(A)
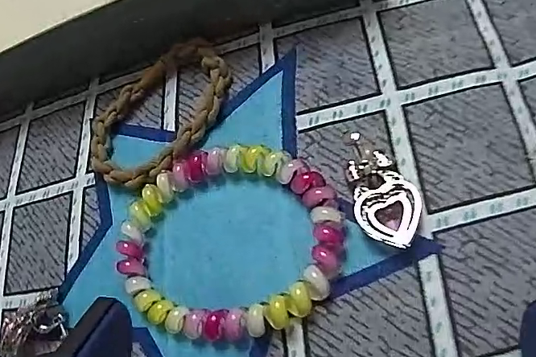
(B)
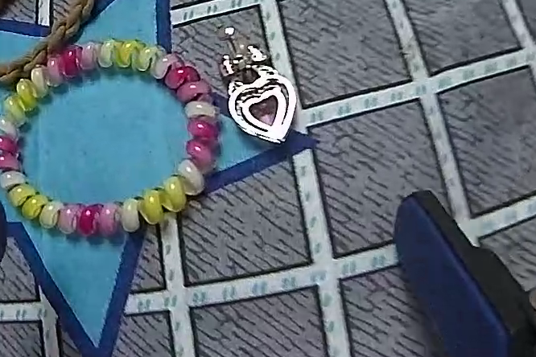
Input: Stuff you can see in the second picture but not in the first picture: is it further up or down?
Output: Down.
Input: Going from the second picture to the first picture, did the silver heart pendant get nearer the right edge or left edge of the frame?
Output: Right edge.
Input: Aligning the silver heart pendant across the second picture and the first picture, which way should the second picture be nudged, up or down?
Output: Down.
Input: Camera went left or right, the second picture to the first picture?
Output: Left.
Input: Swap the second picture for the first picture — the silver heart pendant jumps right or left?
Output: Right.
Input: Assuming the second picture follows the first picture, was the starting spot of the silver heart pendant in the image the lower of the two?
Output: Yes.
